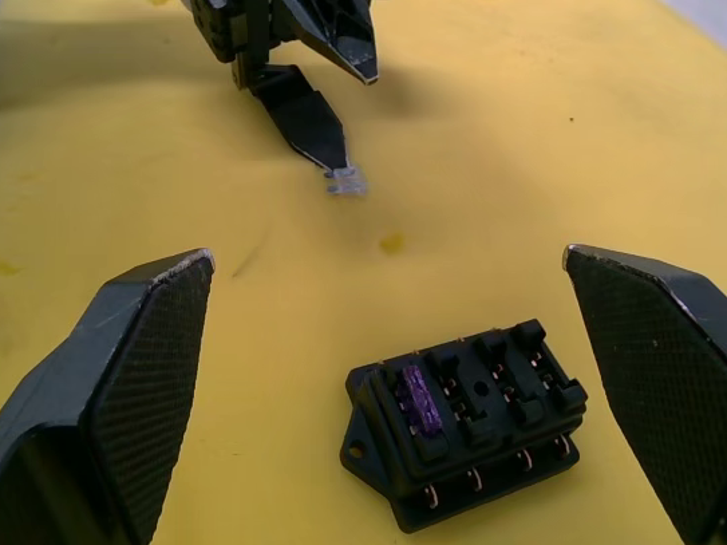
**Compute the norm of the vector from the greyish-purple fuse at pixel (414, 393) to the black fuse box at pixel (461, 422).**
0.017 m.

**Looking at this picture, how long is the black fuse box at pixel (461, 422)?**
0.077 m.

**Measured side to side, is the black fuse box at pixel (461, 422) larger than 0.02 m?**
Yes.

